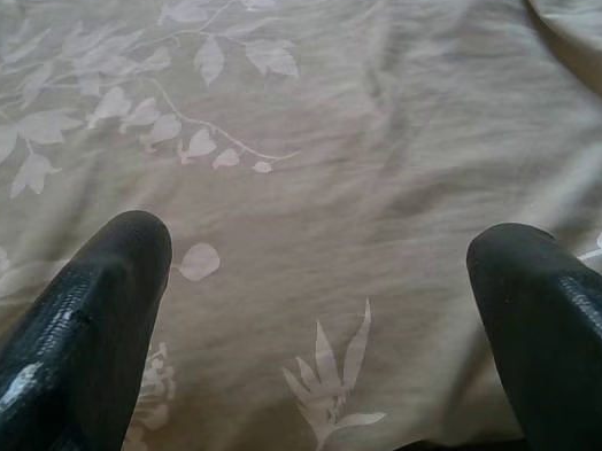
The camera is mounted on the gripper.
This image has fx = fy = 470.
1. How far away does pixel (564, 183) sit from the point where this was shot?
The depth is 25 centimetres.
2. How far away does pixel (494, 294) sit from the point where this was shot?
The depth is 9 centimetres.
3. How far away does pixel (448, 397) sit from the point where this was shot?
The depth is 23 centimetres.
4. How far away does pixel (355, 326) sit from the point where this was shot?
The depth is 24 centimetres.
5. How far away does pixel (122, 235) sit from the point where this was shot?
The depth is 9 centimetres.
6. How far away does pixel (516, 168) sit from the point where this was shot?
The depth is 26 centimetres.
